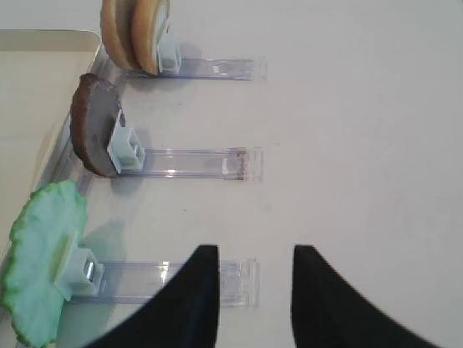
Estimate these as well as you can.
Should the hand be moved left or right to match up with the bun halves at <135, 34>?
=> left
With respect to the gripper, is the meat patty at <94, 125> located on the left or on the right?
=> left
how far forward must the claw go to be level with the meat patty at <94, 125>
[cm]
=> 23.1
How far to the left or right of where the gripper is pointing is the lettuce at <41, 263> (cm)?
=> 14.0 to the left
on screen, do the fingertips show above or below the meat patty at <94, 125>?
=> below
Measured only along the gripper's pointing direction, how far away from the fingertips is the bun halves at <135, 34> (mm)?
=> 346
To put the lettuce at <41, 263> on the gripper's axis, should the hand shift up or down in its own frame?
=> down
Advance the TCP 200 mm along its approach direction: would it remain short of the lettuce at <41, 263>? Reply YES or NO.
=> NO
